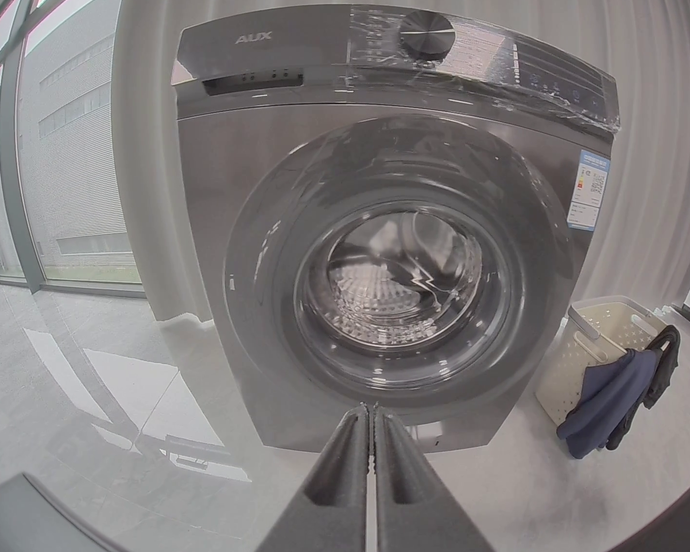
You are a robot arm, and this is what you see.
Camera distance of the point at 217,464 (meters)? 0.517 metres.
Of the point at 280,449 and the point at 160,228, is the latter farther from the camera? Yes.
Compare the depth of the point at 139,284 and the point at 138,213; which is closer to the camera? The point at 138,213.
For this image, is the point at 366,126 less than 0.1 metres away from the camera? No.
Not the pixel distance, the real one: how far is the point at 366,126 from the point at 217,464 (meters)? 0.777 metres.
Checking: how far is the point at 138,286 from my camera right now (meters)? 1.259 metres.
